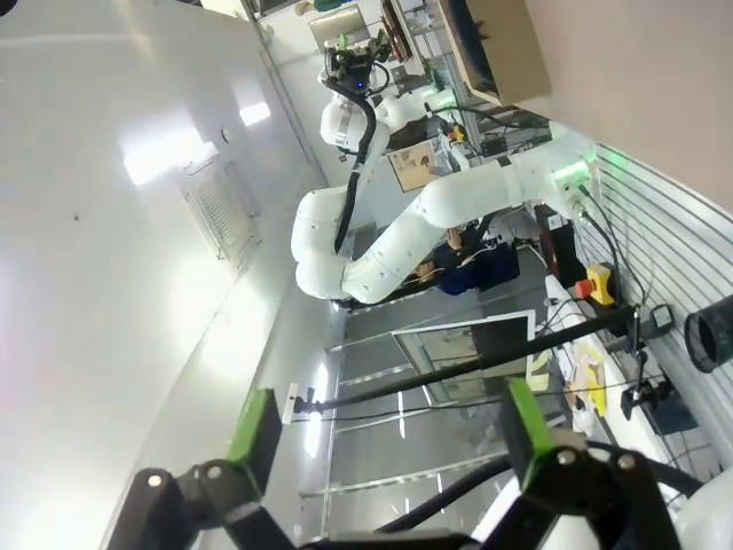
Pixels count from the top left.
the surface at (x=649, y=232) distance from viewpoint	0.62 m
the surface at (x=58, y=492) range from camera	1.14 m
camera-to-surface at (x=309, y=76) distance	5.39 m
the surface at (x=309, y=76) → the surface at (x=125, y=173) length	4.12 m
